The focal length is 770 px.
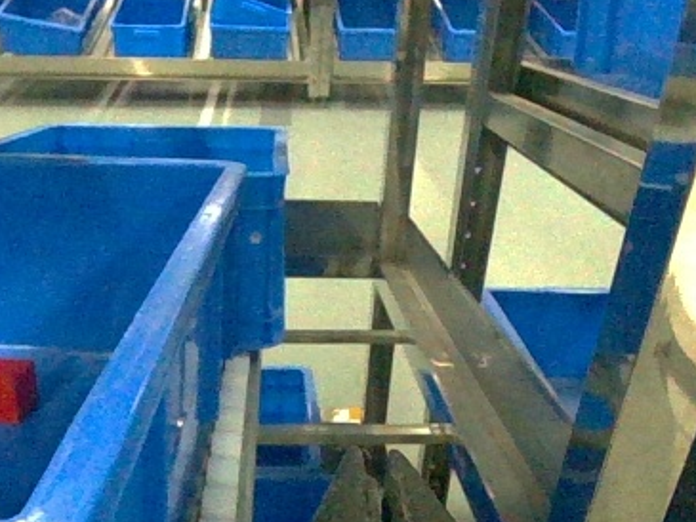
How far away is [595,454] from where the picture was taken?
1.155 ft

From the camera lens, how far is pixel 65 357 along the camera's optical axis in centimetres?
62.6

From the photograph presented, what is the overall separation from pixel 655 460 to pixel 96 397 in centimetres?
24.6

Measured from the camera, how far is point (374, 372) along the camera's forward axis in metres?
1.17

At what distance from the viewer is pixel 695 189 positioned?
0.916 feet

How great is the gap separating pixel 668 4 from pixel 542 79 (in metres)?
0.15

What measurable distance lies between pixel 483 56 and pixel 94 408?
2.621 feet

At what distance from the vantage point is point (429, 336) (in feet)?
2.67

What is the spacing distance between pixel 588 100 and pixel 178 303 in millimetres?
606

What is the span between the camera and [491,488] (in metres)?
0.53

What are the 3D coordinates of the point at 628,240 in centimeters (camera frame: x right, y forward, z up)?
(11.5, 32.2, 0.8)

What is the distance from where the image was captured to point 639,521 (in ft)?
1.19

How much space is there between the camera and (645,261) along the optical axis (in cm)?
31.0

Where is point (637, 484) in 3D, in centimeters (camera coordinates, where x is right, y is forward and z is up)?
(13.2, 35.0, -10.3)

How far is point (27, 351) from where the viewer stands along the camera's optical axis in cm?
63.4

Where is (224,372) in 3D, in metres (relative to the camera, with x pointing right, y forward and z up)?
(-0.108, 0.656, -0.098)
